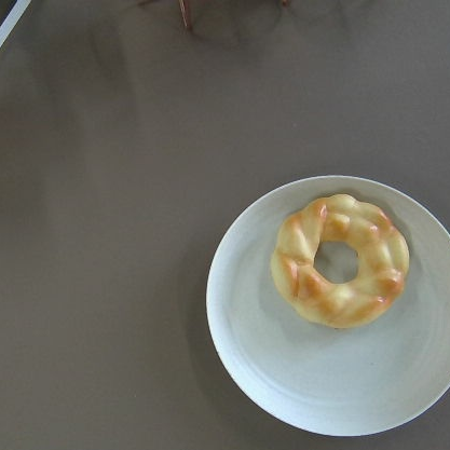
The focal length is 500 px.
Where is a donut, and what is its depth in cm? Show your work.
Pixel: (335, 218)
Endpoints: (298, 212), (382, 313)
Size in the image = sqrt((382 - 298)^2 + (313 - 212)^2) = 131 px
True size ≈ 10.0 cm
Distance = focal length * true size / size in the image = 500 * 10.0 / 131 = 38.2 cm
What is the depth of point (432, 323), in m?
0.387
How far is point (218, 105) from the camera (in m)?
0.440
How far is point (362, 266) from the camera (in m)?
0.391
